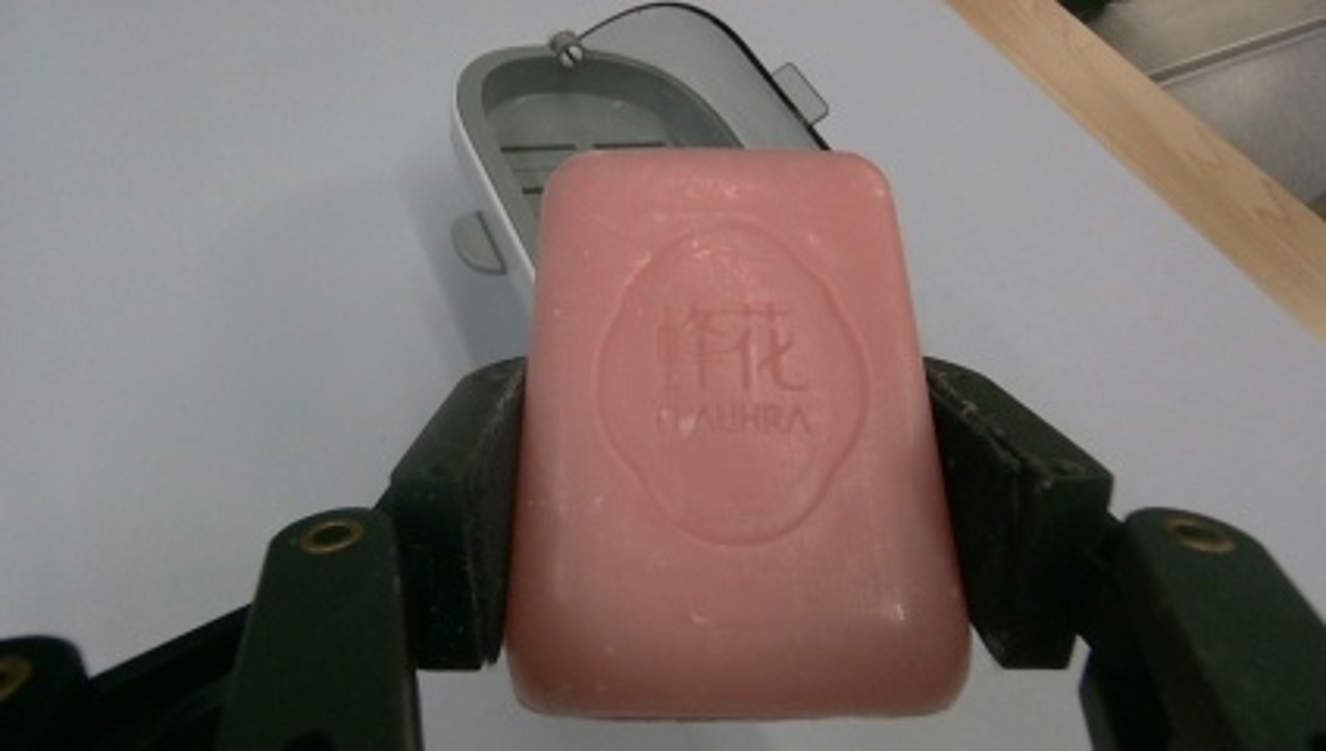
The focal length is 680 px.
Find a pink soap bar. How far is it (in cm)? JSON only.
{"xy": [739, 589], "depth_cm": 6.9}
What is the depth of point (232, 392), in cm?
18.9
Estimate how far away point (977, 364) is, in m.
0.220
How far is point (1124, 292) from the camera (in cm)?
24.1
